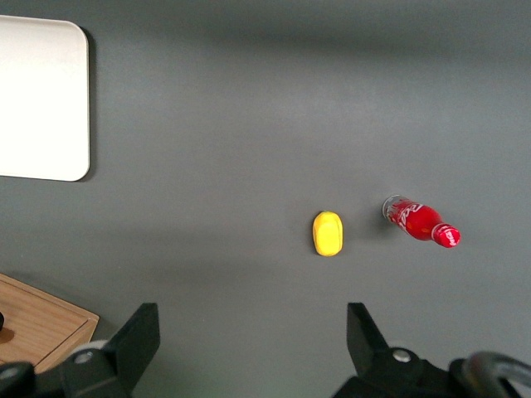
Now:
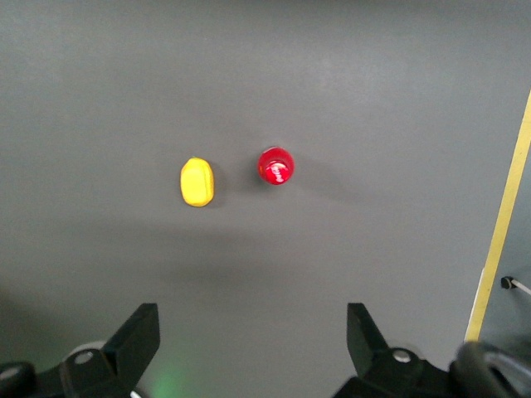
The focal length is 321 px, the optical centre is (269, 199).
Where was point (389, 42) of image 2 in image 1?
[506, 95]
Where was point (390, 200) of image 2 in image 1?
[507, 240]
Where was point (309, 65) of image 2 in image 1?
[430, 121]
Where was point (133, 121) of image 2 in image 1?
[265, 179]
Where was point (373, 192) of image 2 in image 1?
[491, 234]
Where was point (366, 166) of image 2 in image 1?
[484, 210]
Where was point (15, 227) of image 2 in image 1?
[150, 282]
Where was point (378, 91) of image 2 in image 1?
[496, 140]
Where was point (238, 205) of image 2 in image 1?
[362, 252]
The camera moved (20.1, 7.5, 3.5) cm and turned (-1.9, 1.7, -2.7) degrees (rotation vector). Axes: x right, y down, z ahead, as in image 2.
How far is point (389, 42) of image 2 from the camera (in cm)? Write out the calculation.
Same point in image 1: (506, 95)
Lens distortion: small
Corrected for the turn = (506, 95) rotated by (1.9, -1.7, 2.7) degrees = (499, 96)
Parallax in x = 499 − 389 = 110 px
Pixels from centre = 499 − 269 = 230 px
Depth = (focal length × move right − pixels from centre × move ahead) / parallax = (321 × 20.1 − 230 × 3.5) / 110 = (6452.1 − 805) / 110 = 5647.1 / 110 = 51.3 cm
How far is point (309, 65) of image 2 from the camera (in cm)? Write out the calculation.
Same point in image 1: (430, 121)
Lens distortion: small
Corrected for the turn = (430, 121) rotated by (1.9, -1.7, 2.7) degrees = (423, 118)
Parallax in x = 423 − 309 = 114 px
Pixels from centre = 423 − 269 = 154 px
Depth = (focal length × move right − pixels from centre × move ahead) / parallax = (321 × 20.1 − 154 × 3.5) / 114 = (6452.1 − 539) / 114 = 5913.1 / 114 = 51.9 cm
